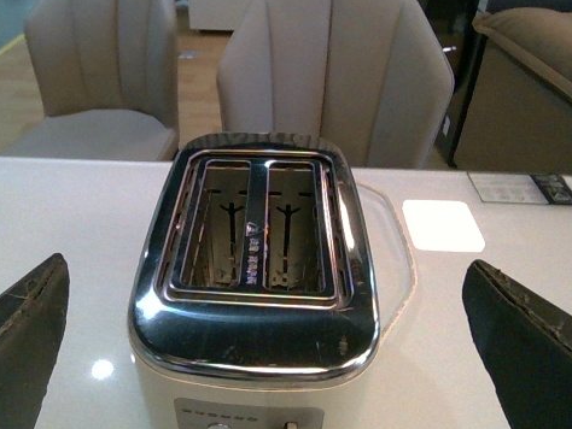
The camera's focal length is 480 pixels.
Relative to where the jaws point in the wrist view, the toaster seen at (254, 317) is 0.145 m down.
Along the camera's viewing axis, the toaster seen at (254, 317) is 0.278 m out.
